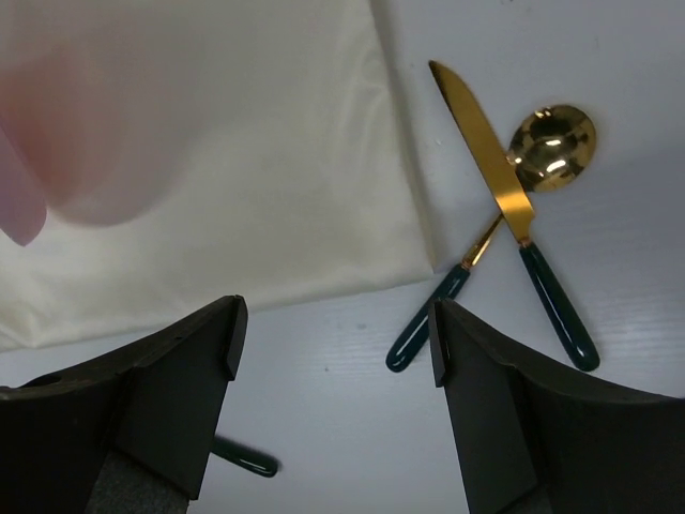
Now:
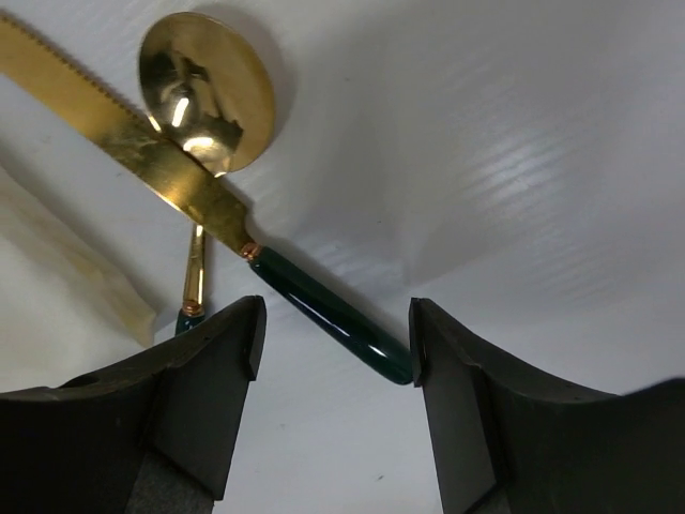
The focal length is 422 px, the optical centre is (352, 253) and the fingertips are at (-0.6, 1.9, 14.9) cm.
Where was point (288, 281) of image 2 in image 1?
[538, 267]
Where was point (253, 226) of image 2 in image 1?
[532, 228]
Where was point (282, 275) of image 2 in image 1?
[536, 262]
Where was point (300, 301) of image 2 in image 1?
[540, 282]
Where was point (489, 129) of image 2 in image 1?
out of view
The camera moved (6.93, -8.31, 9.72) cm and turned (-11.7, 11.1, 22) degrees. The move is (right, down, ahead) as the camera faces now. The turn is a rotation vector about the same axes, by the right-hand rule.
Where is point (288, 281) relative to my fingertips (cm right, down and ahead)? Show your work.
Same point in image 1: (538, 267)
Lens distortion: small
Corrected for the turn = (538, 267) rotated by (11.7, -11.1, -22) degrees = (428, 130)
Parallax in y = 130 - 281 = -151 px
Pixels from centre = 130 - 253 = -123 px
Depth = (focal length × move down - pixels from centre × move ahead) / parallax = (422 × (-8.31) - (-123) × 9.72) / (-151) = (-3506.82 - (-1195.56)) / (-151) = -2311.26 / (-151) = 15.3 cm
Right of the camera = (x - centre x) × depth / focal length = (288 - 352) × 15.3 / 422 = -2.3 cm
Down from the camera = (y - centre y) × depth / focal length = (281 - 253) × 15.3 / 422 = 1.0 cm
From the fingertips = (right, down, depth) - fingertips = (-2.3, 1.0, 15.3) - (-0.6, 1.9, 14.9) = (-1.7, -0.9, 0.4) cm
Between the fingers? maybe
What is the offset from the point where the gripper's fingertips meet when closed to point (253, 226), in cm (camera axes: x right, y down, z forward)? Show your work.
Same point in image 1: (532, 228)
Lens distortion: small
Corrected for the turn = (532, 228) rotated by (11.7, -11.1, -22) degrees = (411, 94)
Parallax in x = 411 - 253 = 158 px
Pixels from centre = 411 - 352 = 59 px
Depth = (focal length × move right - pixels from centre × move ahead) / parallax = (422 × 6.93 - 59 × 9.72) / 158 = (2924.46 - 573.48) / 158 = 2350.98 / 158 = 14.9 cm
Right of the camera = (x - centre x) × depth / focal length = (253 - 352) × 14.9 / 422 = -3.5 cm
Down from the camera = (y - centre y) × depth / focal length = (226 - 253) × 14.9 / 422 = -1.0 cm
From the fingertips = (right, down, depth) - fingertips = (-3.5, -1.0, 14.9) - (-0.6, 1.9, 14.9) = (-2.9, -2.9, 0.0) cm
Between the fingers? no
